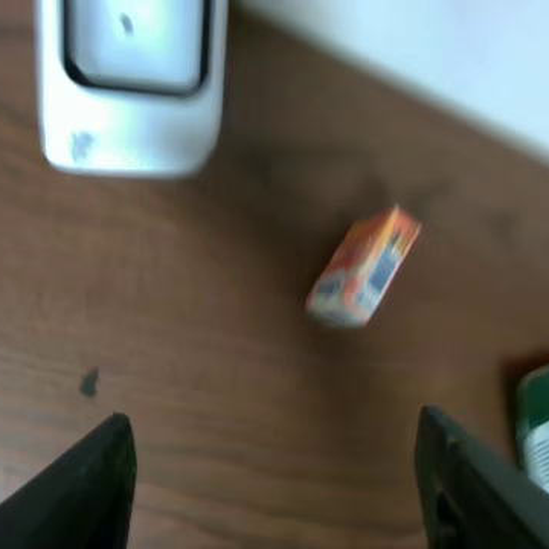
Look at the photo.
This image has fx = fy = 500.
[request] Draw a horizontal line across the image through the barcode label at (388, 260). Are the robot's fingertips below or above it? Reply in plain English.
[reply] In the image, the robot's fingertips are below the barcode label at (388, 260).
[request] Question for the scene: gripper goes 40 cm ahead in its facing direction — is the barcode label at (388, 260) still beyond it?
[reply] No.
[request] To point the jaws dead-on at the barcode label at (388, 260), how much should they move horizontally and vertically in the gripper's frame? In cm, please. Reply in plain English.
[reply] Move the gripper 7.4 cm right and 5.1 cm down.
